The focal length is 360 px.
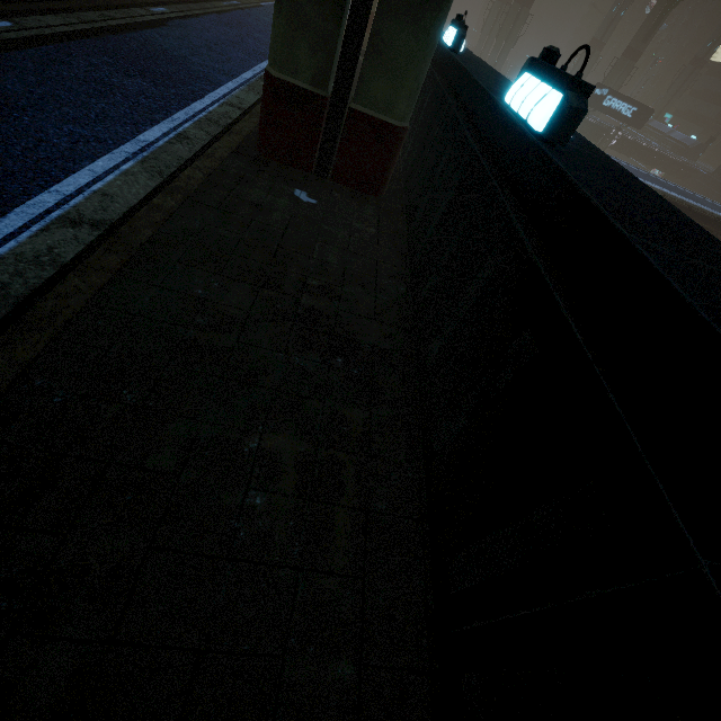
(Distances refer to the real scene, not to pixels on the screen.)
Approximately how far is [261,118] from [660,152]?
5876cm

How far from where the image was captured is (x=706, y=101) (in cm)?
6088

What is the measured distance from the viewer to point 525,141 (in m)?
2.98

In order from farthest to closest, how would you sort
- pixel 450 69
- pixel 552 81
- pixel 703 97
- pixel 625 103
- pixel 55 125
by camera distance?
pixel 703 97 > pixel 625 103 > pixel 450 69 > pixel 55 125 > pixel 552 81

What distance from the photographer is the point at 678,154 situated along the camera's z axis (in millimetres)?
49219

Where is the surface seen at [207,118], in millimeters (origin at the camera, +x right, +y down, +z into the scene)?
(-2613, -4137, 6172)

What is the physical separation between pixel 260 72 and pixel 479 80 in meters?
7.12

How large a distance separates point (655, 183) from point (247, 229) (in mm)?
25018

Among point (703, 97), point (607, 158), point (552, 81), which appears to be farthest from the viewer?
point (703, 97)

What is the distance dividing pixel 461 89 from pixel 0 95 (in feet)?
20.1

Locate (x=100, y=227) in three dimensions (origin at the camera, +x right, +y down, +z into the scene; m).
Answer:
(-2.60, -1.34, 3.61)

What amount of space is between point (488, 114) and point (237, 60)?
860cm

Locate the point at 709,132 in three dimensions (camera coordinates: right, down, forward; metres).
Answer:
(57.12, -37.38, 59.06)

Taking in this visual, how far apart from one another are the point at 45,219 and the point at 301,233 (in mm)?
2560

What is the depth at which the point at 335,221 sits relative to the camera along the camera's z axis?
5.18 meters

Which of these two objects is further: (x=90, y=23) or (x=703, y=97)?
(x=703, y=97)

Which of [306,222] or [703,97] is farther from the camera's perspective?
[703,97]

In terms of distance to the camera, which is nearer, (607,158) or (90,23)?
(607,158)

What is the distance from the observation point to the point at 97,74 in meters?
5.93

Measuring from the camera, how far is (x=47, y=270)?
3.04 m

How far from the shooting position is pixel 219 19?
11867mm

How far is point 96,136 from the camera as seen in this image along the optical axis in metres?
4.64

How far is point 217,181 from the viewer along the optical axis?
487cm
